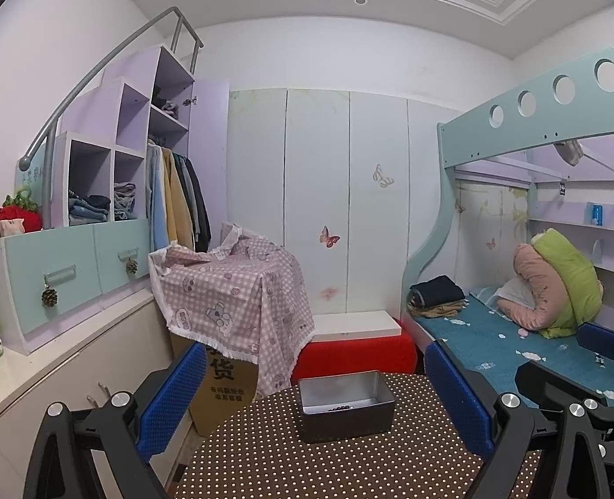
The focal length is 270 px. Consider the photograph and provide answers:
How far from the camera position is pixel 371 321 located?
5.287 ft

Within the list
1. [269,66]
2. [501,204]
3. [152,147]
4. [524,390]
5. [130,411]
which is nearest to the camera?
[130,411]

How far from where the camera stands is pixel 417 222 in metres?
1.711

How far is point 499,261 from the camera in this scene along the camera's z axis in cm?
174.2

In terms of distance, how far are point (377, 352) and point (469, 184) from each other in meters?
1.327

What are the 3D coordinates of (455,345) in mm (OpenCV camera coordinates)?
(718, 458, 1131)

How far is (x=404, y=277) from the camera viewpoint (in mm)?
1737

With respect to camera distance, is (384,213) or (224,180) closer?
(224,180)

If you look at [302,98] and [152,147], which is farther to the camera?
[302,98]

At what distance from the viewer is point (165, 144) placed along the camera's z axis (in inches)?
58.81

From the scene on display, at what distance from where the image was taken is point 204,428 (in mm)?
1063

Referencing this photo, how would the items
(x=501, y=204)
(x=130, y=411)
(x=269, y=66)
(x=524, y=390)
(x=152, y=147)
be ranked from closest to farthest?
(x=130, y=411) → (x=524, y=390) → (x=152, y=147) → (x=269, y=66) → (x=501, y=204)

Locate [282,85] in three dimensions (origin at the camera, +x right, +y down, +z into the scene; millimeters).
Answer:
(-173, -1096, 1583)

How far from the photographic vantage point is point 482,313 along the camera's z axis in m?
1.449

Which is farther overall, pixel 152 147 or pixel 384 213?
pixel 384 213

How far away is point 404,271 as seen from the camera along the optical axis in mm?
1746

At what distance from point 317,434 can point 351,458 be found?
0.214ft

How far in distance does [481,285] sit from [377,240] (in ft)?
3.049

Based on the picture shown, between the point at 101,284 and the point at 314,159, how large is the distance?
1.361m

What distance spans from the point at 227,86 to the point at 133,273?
1.290 meters

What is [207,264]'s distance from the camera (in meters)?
1.158

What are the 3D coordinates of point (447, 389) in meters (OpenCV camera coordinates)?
(0.050, 0.050, 0.080)

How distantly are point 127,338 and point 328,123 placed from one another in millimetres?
1590
